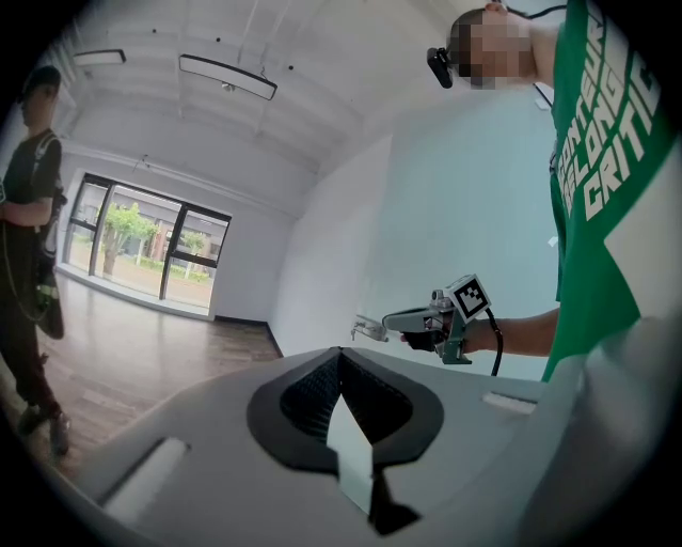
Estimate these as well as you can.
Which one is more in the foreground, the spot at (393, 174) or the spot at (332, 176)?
the spot at (393, 174)

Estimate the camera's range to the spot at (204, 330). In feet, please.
6.1 feet

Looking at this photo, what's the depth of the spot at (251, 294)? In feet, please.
8.3 feet

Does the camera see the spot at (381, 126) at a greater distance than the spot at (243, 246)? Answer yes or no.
no

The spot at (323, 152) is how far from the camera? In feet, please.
8.2 feet

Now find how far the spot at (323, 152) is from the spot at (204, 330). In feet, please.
11.5 feet

